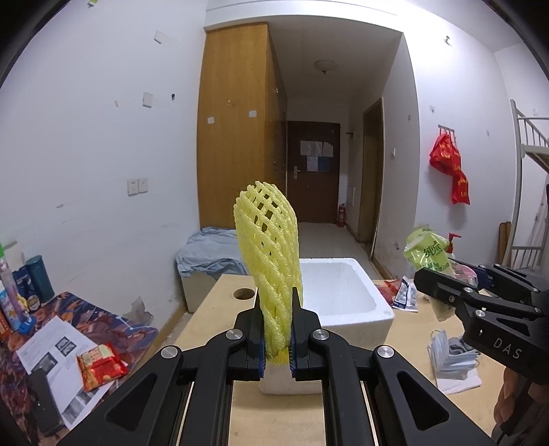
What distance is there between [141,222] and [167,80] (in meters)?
0.982

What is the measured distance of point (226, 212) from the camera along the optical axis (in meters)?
1.760

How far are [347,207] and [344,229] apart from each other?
44.5 centimetres

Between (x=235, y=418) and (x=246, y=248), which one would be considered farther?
(x=235, y=418)

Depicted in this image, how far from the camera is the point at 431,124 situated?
1.201 metres

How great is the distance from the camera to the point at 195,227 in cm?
173.3

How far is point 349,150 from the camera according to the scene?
3.618 metres

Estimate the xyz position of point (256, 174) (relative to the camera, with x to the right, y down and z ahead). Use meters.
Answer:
(-0.157, -0.519, 1.630)

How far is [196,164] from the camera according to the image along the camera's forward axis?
1649 mm

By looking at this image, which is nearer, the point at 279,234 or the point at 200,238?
the point at 279,234

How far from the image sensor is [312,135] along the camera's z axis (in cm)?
374.4

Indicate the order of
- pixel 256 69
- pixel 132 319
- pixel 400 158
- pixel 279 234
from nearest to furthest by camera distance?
pixel 279 234 < pixel 132 319 < pixel 256 69 < pixel 400 158

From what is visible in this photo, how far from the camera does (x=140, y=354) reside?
0.312m

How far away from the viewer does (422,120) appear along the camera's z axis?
1.210 m

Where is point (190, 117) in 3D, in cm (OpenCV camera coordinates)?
(-68.8, -98.2, 140.3)

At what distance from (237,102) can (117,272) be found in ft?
4.951

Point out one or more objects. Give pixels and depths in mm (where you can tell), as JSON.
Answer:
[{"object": "yellow foam net", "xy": [269, 254]}, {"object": "white foam box", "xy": [346, 302], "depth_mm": 354}]

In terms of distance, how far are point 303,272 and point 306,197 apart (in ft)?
12.800
